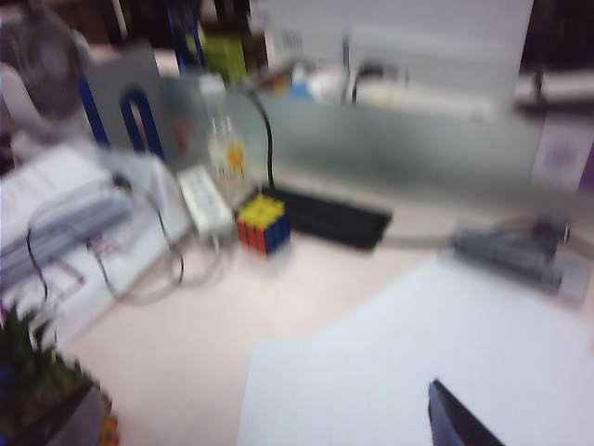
Q: Give me the side offset to the pineapple, measured from the fingertips.
A: Left by 21 cm.
